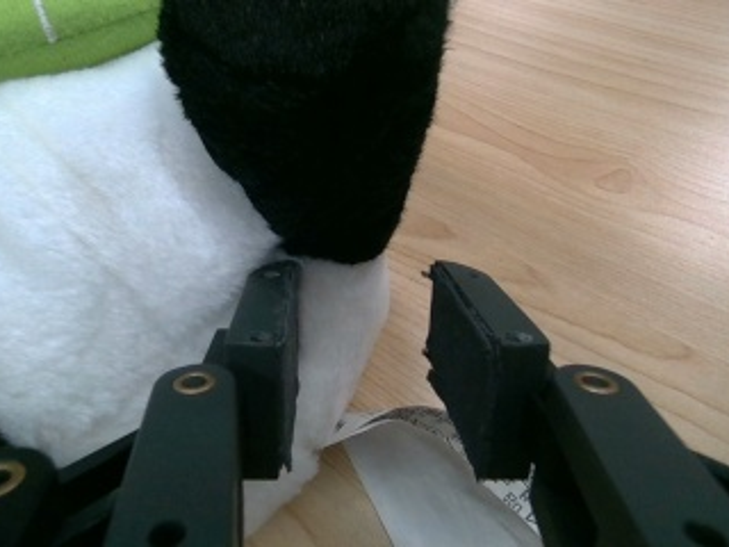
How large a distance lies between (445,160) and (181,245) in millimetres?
143

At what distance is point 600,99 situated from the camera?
8.99 inches

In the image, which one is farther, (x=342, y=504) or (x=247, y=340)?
(x=342, y=504)

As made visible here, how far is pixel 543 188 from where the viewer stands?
7.92 inches

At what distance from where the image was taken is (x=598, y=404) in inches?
2.68

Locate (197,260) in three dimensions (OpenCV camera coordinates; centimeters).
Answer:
(-3.4, -0.3, 9.7)

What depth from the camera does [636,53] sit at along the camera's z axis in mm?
246

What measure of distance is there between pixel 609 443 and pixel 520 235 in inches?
5.31

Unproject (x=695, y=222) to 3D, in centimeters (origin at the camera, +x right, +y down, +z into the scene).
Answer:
(11.8, -1.8, 18.7)

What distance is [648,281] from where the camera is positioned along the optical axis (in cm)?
17.4

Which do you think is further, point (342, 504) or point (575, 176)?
point (575, 176)

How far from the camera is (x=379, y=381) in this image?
0.522 ft

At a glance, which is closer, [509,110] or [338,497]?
[338,497]

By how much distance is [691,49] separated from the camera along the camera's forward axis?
0.244 metres

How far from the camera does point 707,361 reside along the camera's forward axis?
0.157 meters

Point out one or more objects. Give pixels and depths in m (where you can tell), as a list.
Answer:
- white label (424, 479): 0.142 m
- black leg (310, 112)

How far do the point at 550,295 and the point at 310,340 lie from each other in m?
0.096

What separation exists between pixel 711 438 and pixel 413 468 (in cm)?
8.3
